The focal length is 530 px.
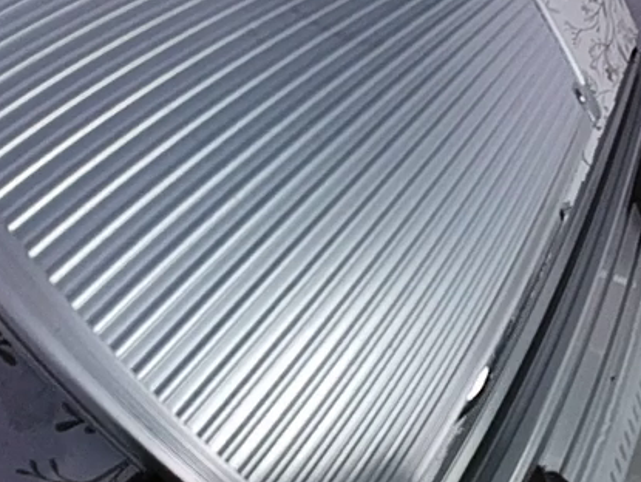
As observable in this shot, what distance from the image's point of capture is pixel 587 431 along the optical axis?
0.267 meters

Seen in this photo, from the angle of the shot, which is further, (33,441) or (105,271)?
(33,441)

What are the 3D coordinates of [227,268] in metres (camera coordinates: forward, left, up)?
(0.105, 0.019, -0.005)

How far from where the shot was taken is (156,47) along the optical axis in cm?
10.4

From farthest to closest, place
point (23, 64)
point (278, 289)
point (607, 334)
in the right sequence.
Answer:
point (607, 334)
point (278, 289)
point (23, 64)

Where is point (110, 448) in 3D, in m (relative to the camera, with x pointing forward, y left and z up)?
(0.124, 0.056, -0.054)

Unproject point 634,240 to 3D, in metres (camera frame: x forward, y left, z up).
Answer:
(0.346, -0.234, 0.000)

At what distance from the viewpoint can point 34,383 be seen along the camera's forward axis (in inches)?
4.54

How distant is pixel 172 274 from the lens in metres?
0.098

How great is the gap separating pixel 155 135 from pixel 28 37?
0.034 metres

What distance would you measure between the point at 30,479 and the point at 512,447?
0.680 feet

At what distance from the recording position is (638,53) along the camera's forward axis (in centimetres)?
49.5

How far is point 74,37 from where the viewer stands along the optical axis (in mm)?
94

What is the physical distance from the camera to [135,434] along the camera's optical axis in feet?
0.280

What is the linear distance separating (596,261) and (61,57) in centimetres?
31.3

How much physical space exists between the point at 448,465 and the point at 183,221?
0.174m

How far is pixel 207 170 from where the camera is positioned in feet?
0.349

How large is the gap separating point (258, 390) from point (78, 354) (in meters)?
0.037

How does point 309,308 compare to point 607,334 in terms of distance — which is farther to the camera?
point 607,334

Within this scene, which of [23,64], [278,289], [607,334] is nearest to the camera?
[23,64]

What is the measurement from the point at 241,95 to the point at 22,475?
107mm

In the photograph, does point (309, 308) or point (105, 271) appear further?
point (309, 308)

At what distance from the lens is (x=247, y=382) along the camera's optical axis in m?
0.103
